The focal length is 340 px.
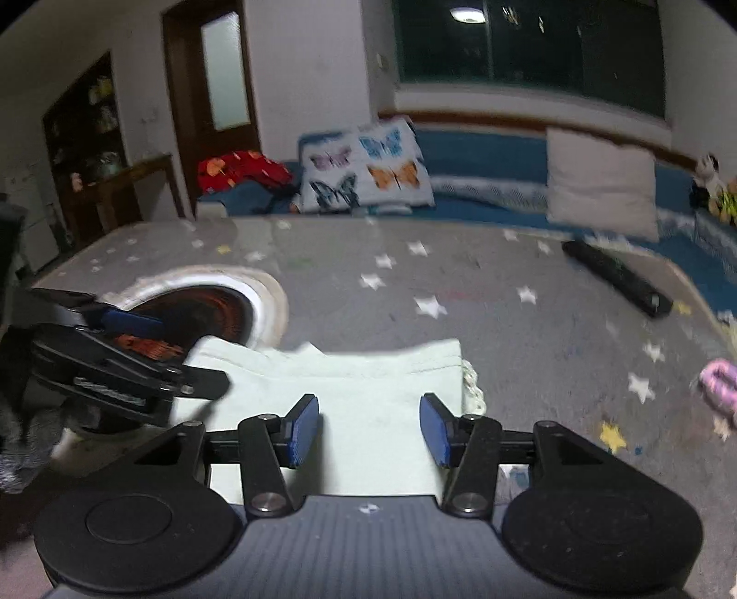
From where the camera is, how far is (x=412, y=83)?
2.071 meters

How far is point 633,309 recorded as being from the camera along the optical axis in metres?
0.275

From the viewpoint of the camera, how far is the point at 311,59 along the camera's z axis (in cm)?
159.9

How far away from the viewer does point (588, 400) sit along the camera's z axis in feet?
0.650

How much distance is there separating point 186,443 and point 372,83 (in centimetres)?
215.9

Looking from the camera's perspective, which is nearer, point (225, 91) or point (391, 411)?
point (391, 411)

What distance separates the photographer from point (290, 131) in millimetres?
1933

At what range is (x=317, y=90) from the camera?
172.2 cm

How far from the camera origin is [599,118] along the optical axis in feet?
5.309

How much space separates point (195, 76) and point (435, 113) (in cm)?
199.3

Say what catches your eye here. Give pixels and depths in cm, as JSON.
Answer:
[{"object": "garment", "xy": [369, 378], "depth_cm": 17.6}]

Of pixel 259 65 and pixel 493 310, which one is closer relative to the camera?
pixel 493 310

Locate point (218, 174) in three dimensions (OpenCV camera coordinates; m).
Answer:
(-0.717, -0.692, 1.419)

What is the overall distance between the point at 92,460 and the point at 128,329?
0.361ft

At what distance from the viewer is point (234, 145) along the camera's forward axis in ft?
7.585

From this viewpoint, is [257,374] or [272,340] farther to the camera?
[272,340]

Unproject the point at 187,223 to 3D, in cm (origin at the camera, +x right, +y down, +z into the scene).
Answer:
(-37.9, -20.1, 62.7)

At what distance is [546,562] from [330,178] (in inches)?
65.01
